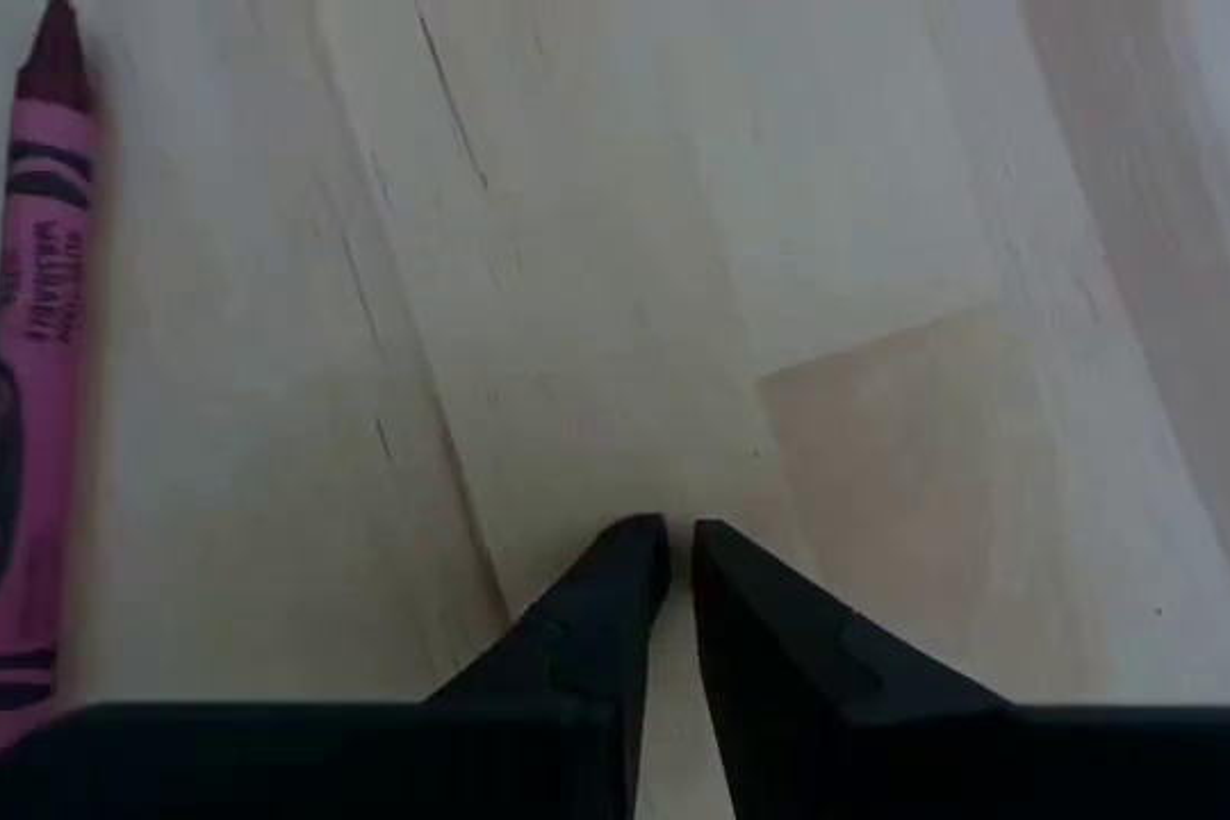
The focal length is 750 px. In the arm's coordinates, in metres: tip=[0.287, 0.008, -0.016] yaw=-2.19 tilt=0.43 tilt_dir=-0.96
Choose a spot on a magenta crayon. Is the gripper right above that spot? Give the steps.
Magenta crayon: pixel (28, 477)
Spot straight below the gripper: (677, 541)
Offset right in the image ≈ -0.082 m
Offset up in the image ≈ 0.009 m
Image right, in the arm's axes = (cos(yaw), sin(yaw)) = (cos(-2.19), sin(-2.19)) = (-0.580, -0.814)
Image up, in the arm's axes = (-sin(yaw), cos(yaw)) = (0.814, -0.580)
Move = offset right × image right + offset up × image up = -0.082 × (-0.580, -0.814) + 0.009 × (0.814, -0.580) = (0.055, 0.062) m
Goal = tip + move = (0.287, 0.008) + (0.055, 0.062) = (0.342, 0.070) m
Length of the move = √(0.055² + 0.062²) = 0.083 m
Lined up (within 0.02 m)? 0.083 ≥ 0.02, so no
